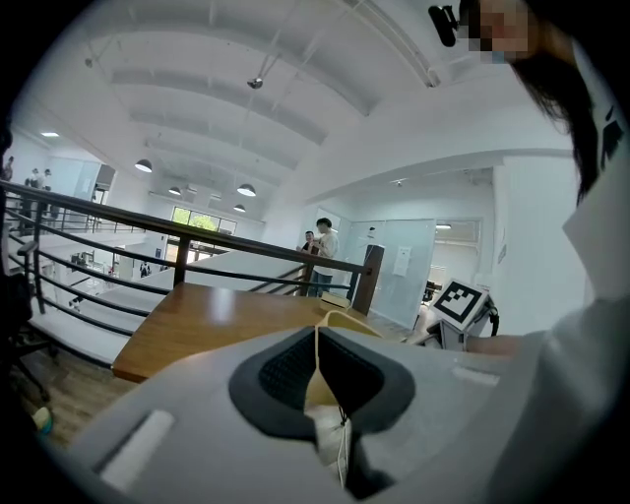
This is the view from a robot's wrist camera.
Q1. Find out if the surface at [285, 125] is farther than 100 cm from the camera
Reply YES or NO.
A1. YES

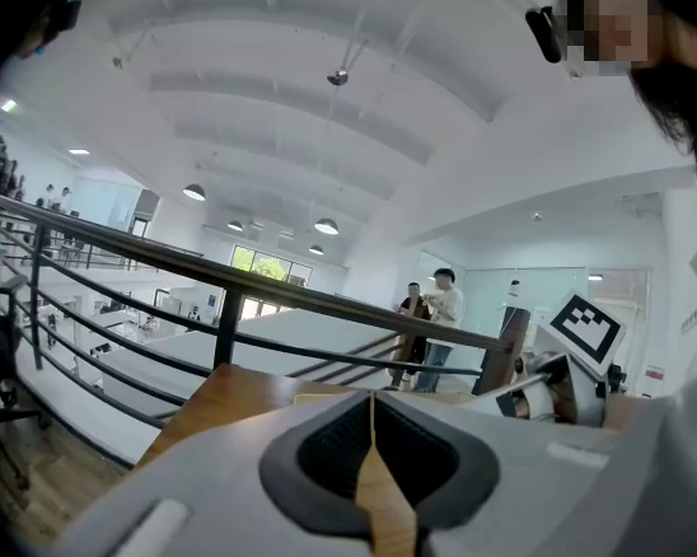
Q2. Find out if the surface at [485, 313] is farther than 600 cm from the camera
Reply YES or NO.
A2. NO

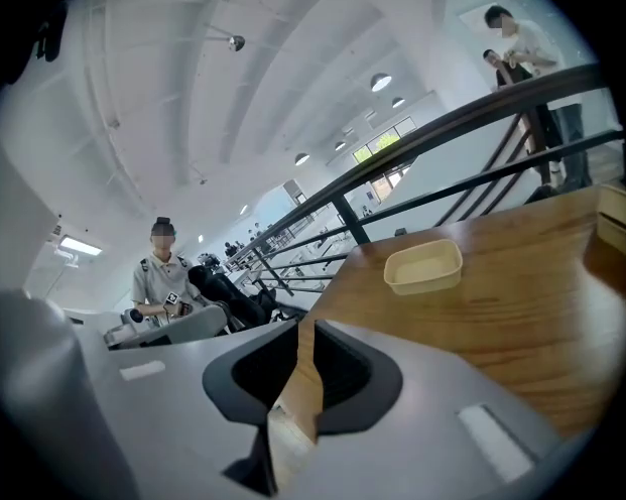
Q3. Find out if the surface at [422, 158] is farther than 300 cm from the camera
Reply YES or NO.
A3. NO

